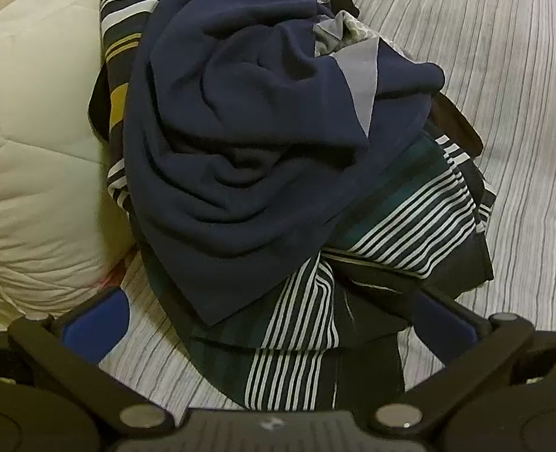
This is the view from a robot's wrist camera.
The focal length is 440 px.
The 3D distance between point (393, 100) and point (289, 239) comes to 14.6 cm.
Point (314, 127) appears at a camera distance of 30.9 cm.
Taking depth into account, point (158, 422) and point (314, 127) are 27.1 cm apart.
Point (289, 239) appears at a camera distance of 32.4 cm.
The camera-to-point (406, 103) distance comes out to 35.1 cm.
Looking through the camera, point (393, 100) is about 34.7 cm away.
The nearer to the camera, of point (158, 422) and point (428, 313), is point (158, 422).
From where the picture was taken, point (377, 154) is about 33.3 cm away.
